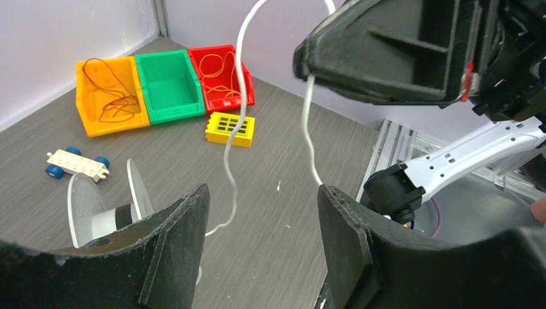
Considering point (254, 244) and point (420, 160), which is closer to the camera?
point (420, 160)

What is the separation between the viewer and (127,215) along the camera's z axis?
1.160ft

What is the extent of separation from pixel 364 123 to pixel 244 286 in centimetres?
54.1

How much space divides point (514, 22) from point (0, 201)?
0.72 metres

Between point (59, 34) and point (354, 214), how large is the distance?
2.569 feet

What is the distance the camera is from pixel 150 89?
0.69 meters

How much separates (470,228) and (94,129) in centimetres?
79.6

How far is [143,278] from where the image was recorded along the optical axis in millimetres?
67

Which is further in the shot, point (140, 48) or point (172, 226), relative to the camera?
point (140, 48)

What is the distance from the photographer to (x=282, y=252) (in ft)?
1.62

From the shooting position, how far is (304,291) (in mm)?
459

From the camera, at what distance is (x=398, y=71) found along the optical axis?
5.38 inches

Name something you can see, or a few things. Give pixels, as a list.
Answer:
- yellow brick [230, 128]
- spool [102, 209]

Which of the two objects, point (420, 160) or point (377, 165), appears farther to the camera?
point (377, 165)

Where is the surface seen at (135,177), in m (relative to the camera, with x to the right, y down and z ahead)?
(-0.179, 0.030, 0.361)

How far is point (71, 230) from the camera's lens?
28.0cm

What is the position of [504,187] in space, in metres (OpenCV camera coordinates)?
(0.549, 0.075, 0.652)

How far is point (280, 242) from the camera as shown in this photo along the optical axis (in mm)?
504
